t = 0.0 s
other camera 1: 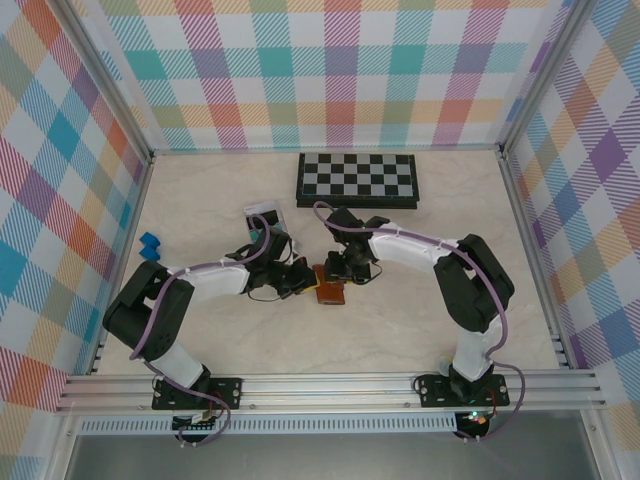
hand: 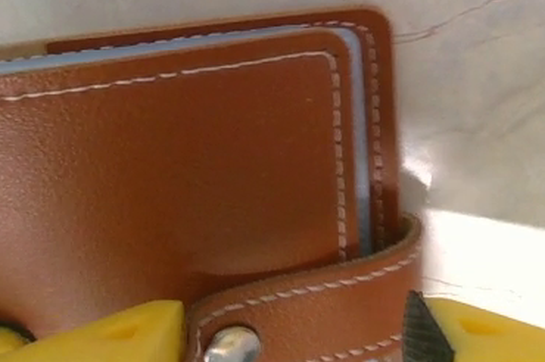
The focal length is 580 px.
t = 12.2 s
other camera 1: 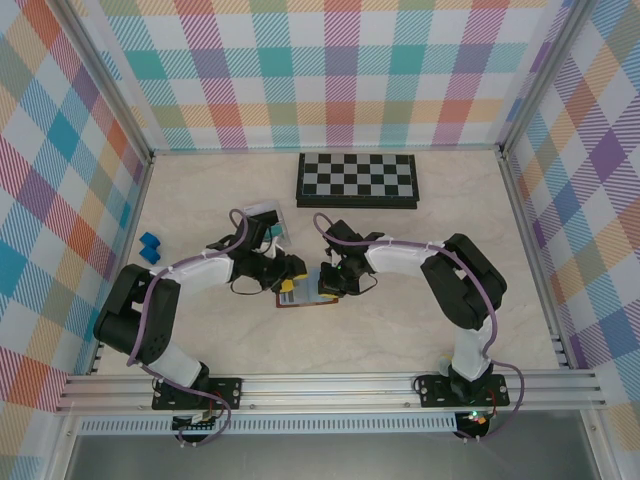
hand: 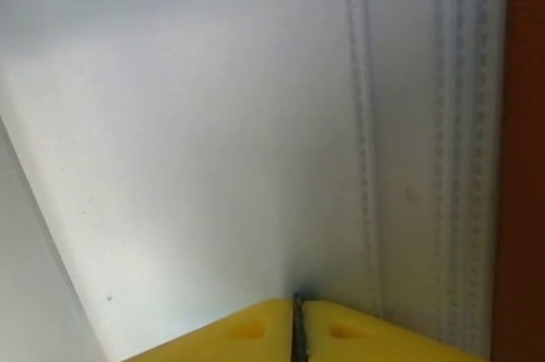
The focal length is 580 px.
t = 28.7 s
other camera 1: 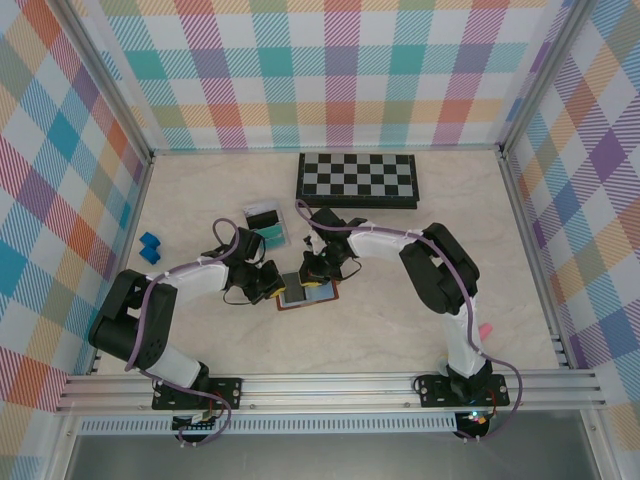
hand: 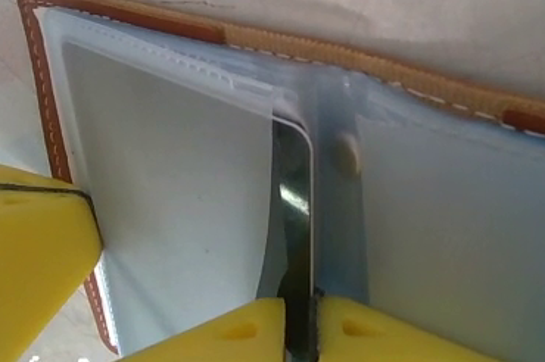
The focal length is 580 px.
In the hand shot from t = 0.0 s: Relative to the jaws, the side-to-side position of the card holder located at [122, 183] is 2.7 centimetres to the left.
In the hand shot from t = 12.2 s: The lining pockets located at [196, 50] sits 4.9 centimetres from the gripper's fingertips.
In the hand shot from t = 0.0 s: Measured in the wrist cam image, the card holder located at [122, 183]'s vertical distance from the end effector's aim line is 2.3 centimetres up.
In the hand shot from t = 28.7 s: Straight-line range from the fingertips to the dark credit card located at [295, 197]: 2.3 centimetres.
